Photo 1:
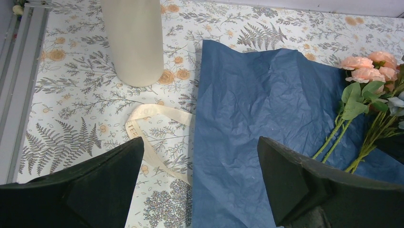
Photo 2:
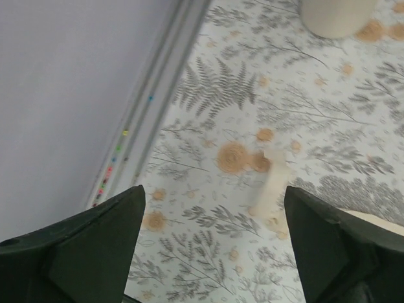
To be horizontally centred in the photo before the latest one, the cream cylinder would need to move right.
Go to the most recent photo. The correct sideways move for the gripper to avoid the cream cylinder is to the left.
